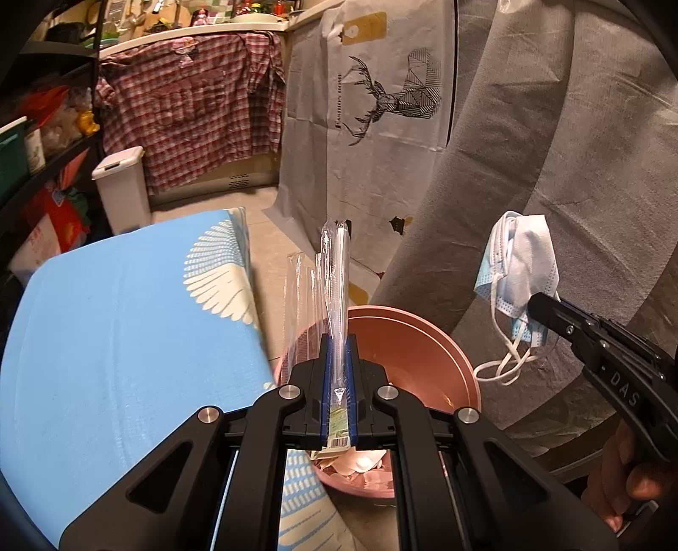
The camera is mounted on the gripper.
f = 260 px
I'd like the distance from the camera to point [463, 341]. Use m. Round it. Tell me briefly.

0.37 m.

I'd like the distance from the camera to point [436, 335]. Use m. Round it. Tell me briefly.

0.34 m.

I'd like the distance from the camera to point [248, 166]. Use m. Round it. Tell me briefly.

1.12 m.

I'd like the distance from the camera to point [295, 272]. Use m. Round it. Tell me briefly.

0.16 m.

I'd like the distance from the camera to point [354, 497]. Use m. Round it. Tell me briefly.

0.18 m.

I'd like the distance from the camera to point [392, 228]. Use m. Round it. Tell me briefly.

0.49 m.

Judging from the image, how far is point [392, 228] from point [443, 402]? Use m. Round it. Tell me briefly.

0.33 m or so.

